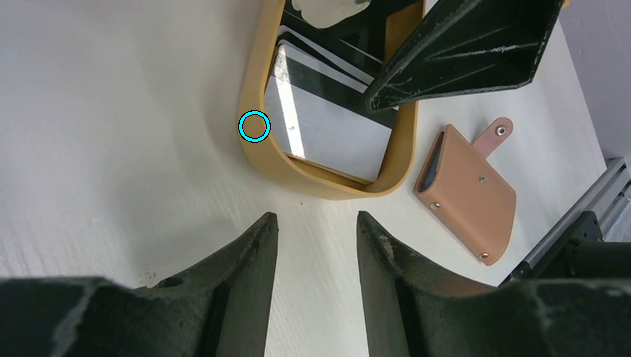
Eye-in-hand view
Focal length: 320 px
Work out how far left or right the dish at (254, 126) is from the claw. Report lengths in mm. 29 left
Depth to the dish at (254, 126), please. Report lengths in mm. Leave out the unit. 150
